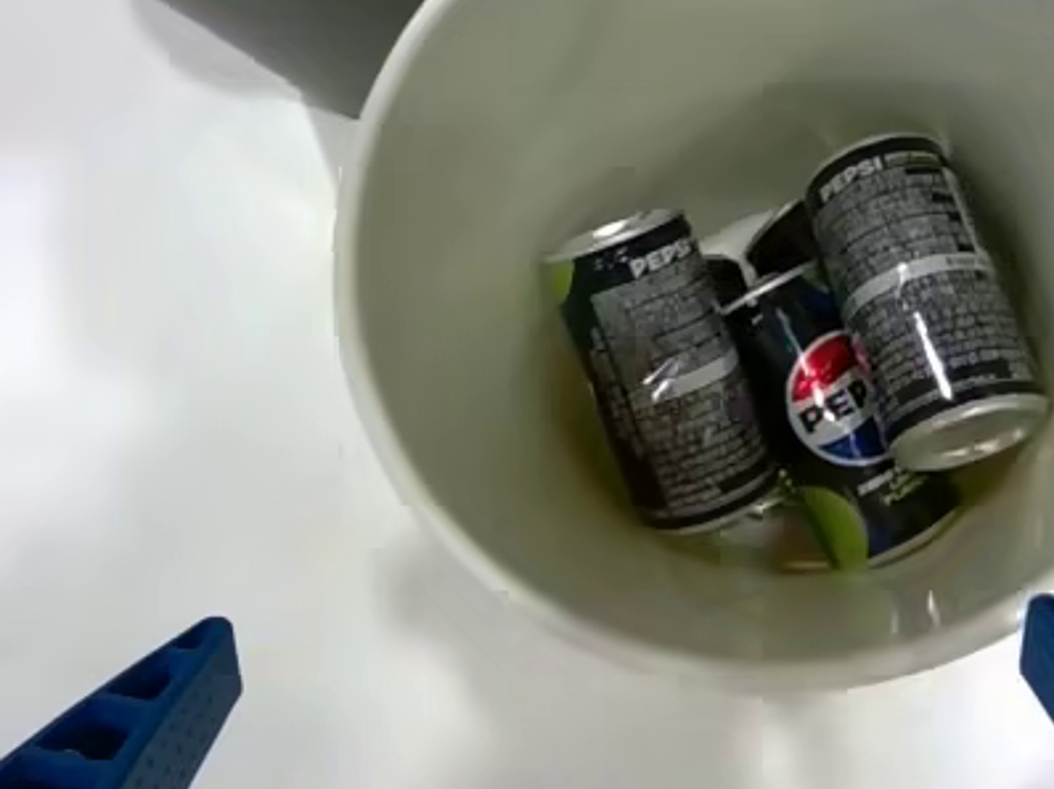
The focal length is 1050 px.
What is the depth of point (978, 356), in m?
0.31
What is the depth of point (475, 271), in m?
0.31
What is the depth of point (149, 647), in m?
0.48
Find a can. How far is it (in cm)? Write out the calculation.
Pixel: (946, 356)
Edges: (863, 141), (981, 456)
Size in the image = sqrt((981 - 863)**2 + (456 - 141)**2) = 336 px
Actual size ~ 10.7 cm
Distance from the camera = focal length * actual size / size in the image = 1050 * 10.7 / 336 = 33.4 cm
